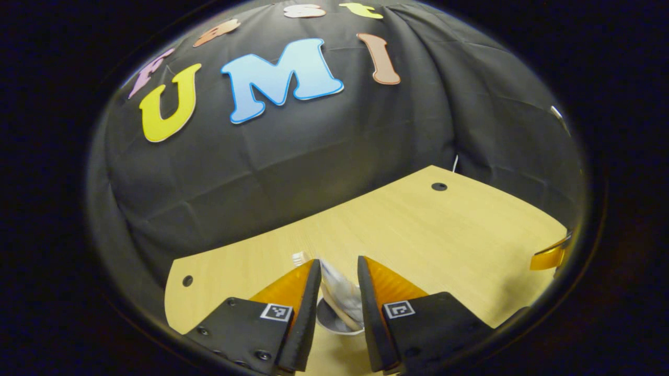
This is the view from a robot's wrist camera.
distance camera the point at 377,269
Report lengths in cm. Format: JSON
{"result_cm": 11.6}

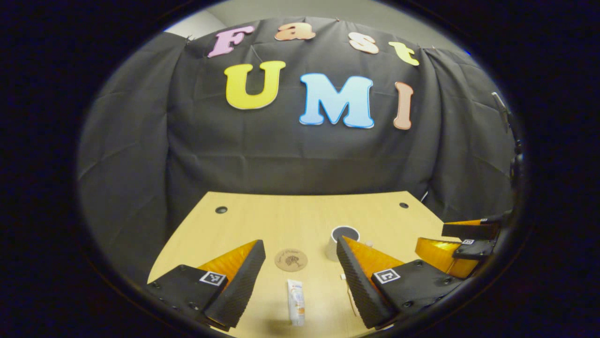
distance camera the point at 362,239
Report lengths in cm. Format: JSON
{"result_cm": 40.3}

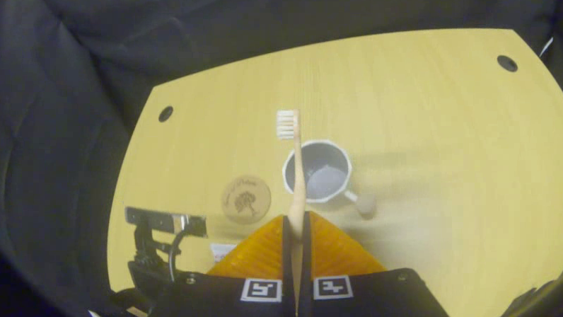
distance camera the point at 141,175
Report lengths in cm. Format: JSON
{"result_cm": 51.3}

